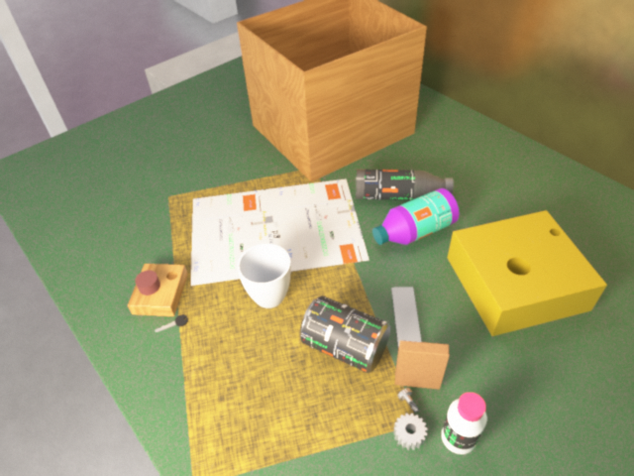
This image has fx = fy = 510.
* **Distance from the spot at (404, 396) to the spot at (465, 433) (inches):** 4.1
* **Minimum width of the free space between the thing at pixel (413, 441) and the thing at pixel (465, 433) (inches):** 0.8
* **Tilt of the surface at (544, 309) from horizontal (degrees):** 90
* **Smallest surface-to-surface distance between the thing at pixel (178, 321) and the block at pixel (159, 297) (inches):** 0.2
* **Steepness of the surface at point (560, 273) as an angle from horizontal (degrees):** 0
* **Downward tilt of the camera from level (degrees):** 47
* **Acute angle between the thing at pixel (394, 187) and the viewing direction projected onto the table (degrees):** 82
